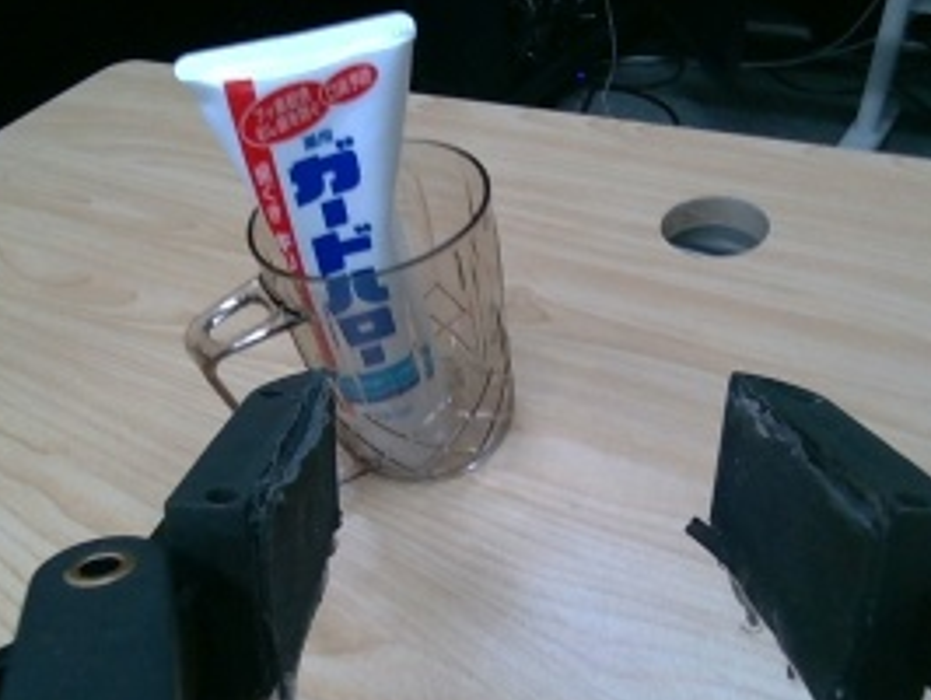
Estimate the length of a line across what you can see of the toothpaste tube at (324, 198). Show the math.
True span: about 11.4 cm
Endpoints: (292, 37), (369, 414)
Span in the image = sqrt((369 - 292)^2 + (414 - 37)^2) = 385 px
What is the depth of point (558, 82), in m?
1.73
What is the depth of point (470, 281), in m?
0.23
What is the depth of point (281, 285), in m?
0.22
